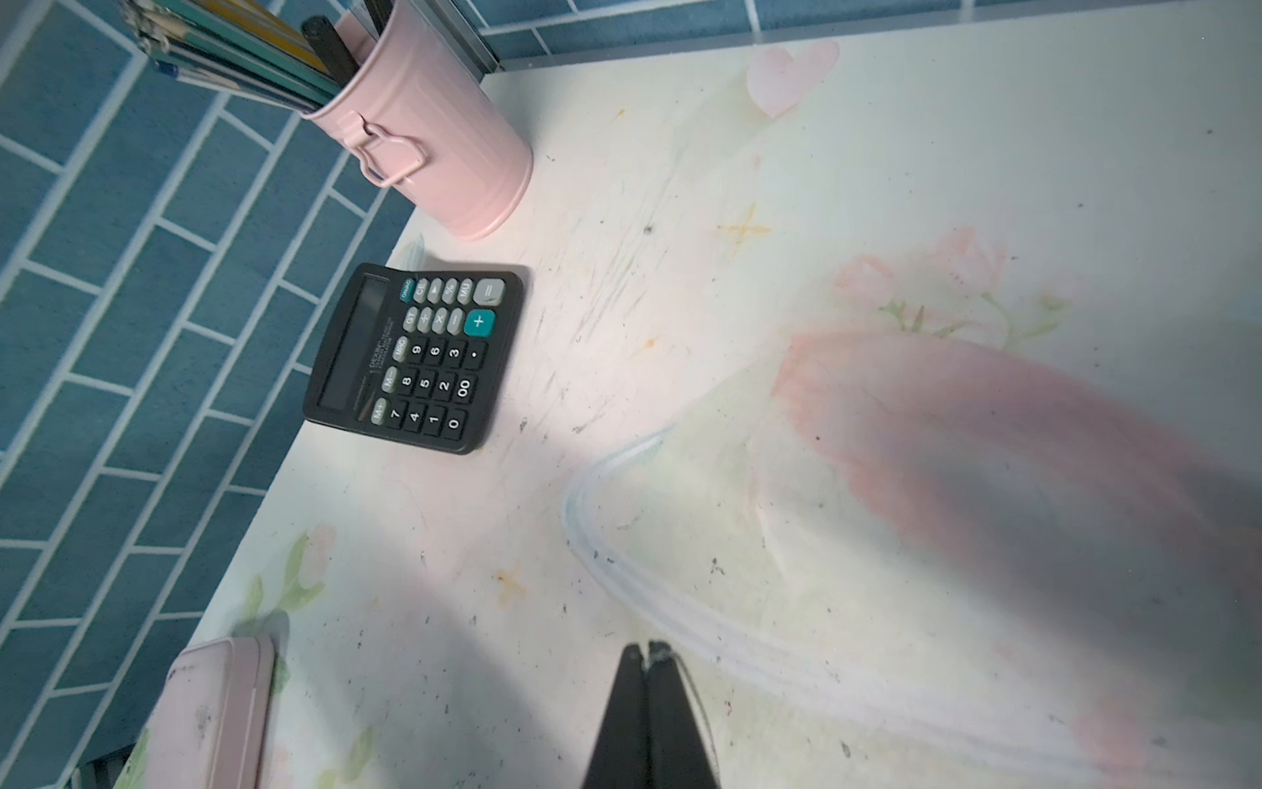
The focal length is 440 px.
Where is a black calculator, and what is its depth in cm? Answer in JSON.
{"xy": [418, 335], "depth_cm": 31.2}
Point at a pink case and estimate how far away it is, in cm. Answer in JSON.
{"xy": [431, 141], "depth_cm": 28.0}
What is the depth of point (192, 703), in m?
0.298
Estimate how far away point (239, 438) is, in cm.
42.1
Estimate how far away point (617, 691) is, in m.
0.079
